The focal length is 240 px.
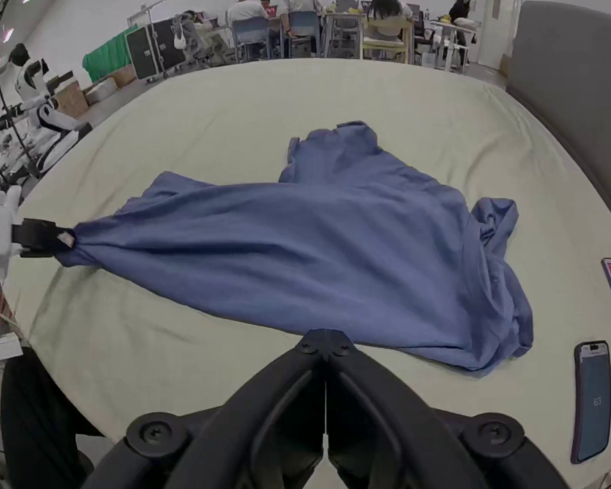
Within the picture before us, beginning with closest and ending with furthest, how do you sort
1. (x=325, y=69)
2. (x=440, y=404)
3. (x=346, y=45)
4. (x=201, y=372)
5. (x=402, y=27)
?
(x=440, y=404) → (x=201, y=372) → (x=325, y=69) → (x=402, y=27) → (x=346, y=45)

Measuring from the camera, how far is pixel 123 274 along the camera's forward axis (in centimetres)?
29.2

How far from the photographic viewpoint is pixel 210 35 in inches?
107.70

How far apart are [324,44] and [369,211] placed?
3.378 m

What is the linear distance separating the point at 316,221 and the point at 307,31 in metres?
3.113

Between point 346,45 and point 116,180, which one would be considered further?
point 346,45

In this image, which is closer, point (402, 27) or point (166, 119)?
point (166, 119)

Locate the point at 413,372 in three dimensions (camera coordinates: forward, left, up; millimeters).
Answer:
(198, -100, -124)

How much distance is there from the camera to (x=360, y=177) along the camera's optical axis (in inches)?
14.09

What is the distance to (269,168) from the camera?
412mm

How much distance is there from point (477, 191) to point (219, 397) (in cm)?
46.3

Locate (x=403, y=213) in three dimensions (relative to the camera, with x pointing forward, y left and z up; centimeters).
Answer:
(27.7, -11.8, 3.6)

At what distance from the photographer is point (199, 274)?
27.6cm

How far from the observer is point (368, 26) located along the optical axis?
1899 millimetres

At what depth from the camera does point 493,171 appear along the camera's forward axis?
36.8 centimetres

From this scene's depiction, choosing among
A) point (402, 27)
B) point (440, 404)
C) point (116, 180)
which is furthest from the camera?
point (402, 27)

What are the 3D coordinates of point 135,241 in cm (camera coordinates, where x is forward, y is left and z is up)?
(30.7, 24.9, 0.2)

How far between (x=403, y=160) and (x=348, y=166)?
111 millimetres

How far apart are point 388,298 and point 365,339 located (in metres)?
0.050

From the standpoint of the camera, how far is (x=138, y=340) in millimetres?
240

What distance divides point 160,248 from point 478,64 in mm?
6669

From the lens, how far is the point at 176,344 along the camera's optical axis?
23.7 centimetres

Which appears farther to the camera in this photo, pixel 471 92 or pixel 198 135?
pixel 471 92
